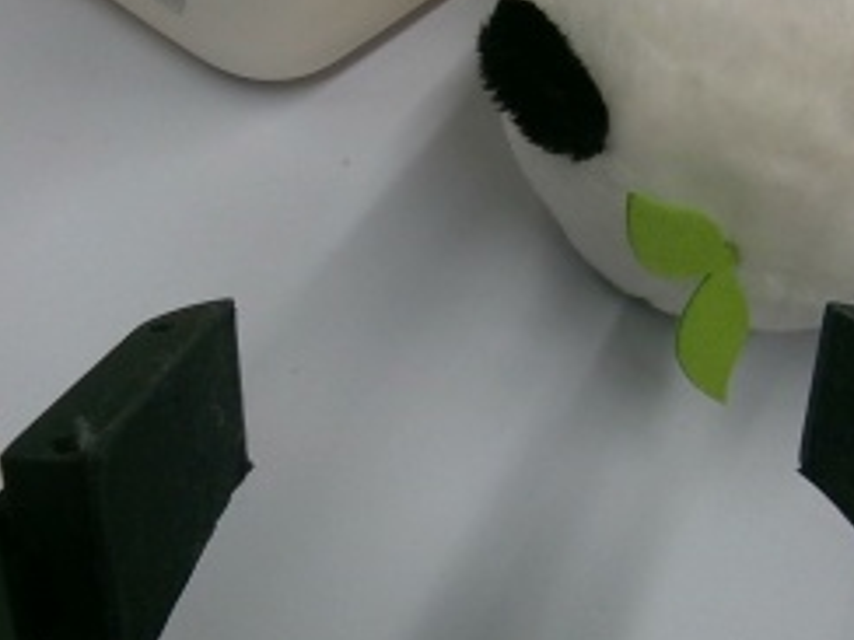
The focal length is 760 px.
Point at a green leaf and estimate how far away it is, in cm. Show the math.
Pixel: (677, 239)
Edges: (629, 227), (732, 261)
Size in pixels = √((732 - 629)² + (261 - 227)²) = 108 px
True size ≈ 2.4 cm
Depth = focal length · true size / size in pixels = 760 · 2.4 / 108 = 16.9 cm
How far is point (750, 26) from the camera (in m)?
0.147
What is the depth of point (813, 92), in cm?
14.6
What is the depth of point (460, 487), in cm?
18.8
